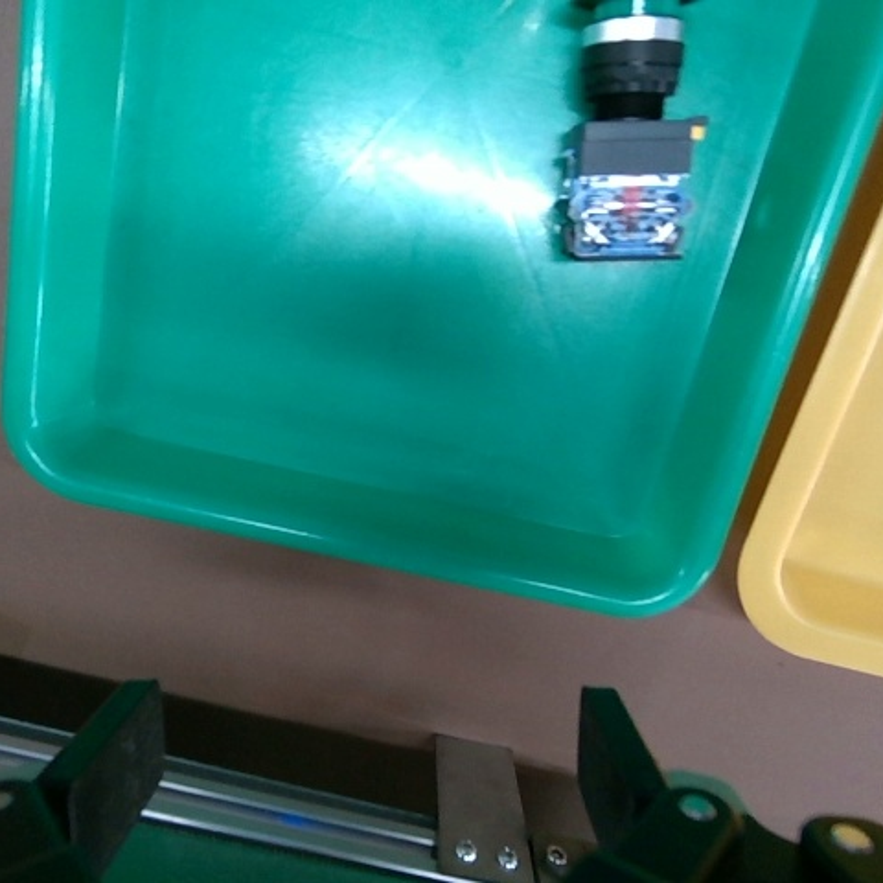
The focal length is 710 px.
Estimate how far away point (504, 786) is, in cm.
28.1
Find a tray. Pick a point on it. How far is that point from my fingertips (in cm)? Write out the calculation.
Where the fingertips would meet: at (377, 703), depth ≈ 16.4 cm
Tray: at (302, 322), depth ≈ 25.2 cm
Forward = object depth - fingertip depth = 25.2 - 16.4 = 8.8 cm
Right of the fingertips ≈ -3.2 cm
Down from the fingertips ≈ -10.3 cm
Total distance = sqrt(forward^2 + right^2 + down^2) = sqrt(8.8^2 + (-3.2)^2 + (-10.3)^2) = 13.9 cm
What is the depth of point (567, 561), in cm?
25.8
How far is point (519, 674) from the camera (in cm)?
28.9
